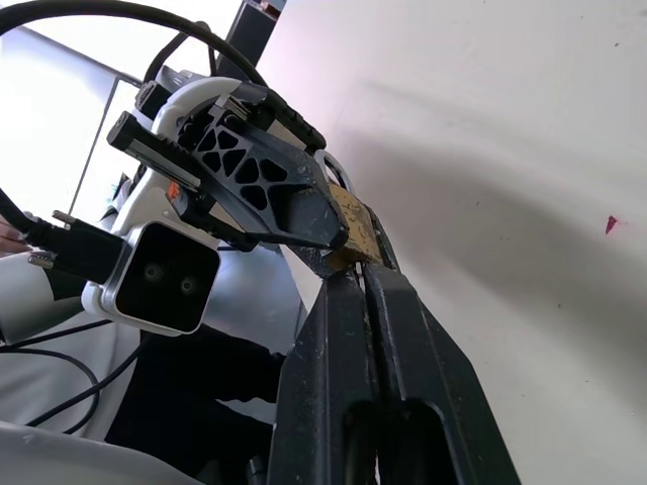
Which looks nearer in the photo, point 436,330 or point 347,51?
point 436,330

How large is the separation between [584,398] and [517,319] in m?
0.039

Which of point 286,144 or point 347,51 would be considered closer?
point 286,144

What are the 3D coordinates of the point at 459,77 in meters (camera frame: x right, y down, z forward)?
(0.088, -0.105, 0.251)

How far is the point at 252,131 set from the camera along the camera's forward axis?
0.130m

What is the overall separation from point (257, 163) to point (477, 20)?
21.6cm

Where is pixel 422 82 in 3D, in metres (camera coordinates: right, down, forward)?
(0.073, -0.115, 0.283)

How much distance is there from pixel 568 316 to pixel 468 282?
1.98 inches

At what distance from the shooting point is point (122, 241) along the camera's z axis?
0.172m

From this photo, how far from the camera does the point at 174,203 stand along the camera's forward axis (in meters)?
0.175

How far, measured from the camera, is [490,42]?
238 millimetres

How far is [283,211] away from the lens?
110 millimetres

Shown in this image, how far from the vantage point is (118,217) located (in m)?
0.175

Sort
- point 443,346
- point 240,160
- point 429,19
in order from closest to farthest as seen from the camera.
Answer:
point 443,346, point 240,160, point 429,19

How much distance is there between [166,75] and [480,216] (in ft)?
0.559

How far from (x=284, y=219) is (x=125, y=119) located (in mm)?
76

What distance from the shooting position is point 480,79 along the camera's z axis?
23.5cm

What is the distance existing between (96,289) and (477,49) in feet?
0.827

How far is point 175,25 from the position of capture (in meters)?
0.169

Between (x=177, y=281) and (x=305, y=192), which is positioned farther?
(x=177, y=281)

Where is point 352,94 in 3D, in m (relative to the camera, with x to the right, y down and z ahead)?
(0.030, -0.136, 0.364)

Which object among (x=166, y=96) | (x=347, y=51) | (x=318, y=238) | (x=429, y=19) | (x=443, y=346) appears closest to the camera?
(x=443, y=346)

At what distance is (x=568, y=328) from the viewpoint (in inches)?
6.23
